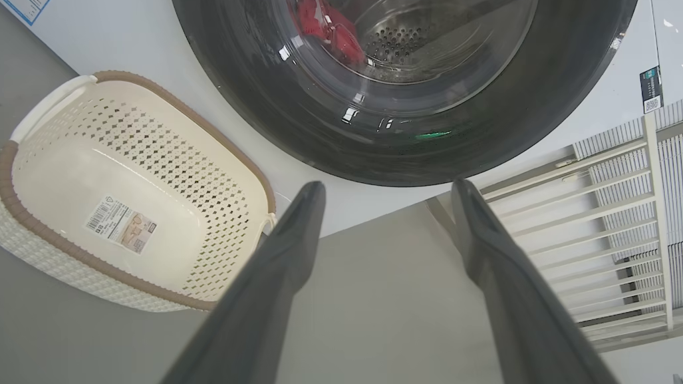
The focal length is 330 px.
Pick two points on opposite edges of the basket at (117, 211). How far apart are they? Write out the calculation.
Actual size ≈ 25.2 cm
Edge pixels: (66, 282), (192, 111)
Size in pixels = √((192 − 66)² + (282 − 111)²) = 212 px
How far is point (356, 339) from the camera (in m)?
0.800
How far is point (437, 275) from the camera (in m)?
1.442
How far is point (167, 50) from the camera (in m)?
0.425
